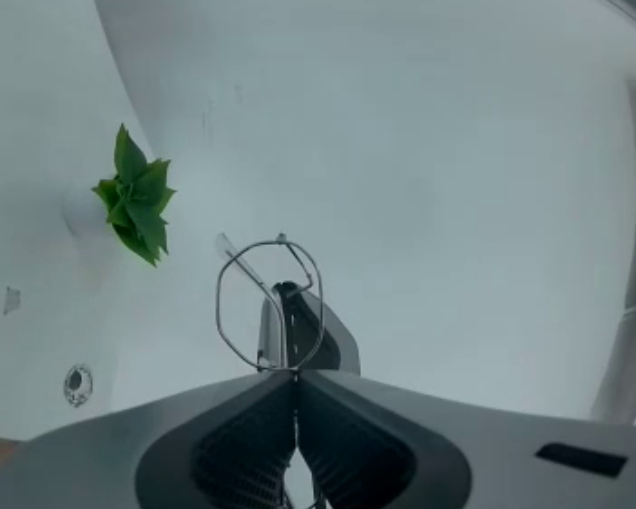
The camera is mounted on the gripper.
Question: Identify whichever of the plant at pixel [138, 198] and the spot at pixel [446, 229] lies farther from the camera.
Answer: the spot at pixel [446, 229]

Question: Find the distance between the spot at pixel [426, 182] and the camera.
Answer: 63.7 centimetres

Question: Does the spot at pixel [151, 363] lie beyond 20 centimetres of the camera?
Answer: yes

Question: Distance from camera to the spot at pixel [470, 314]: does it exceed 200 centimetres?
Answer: no

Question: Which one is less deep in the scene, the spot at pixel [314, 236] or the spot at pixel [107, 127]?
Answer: the spot at pixel [107, 127]

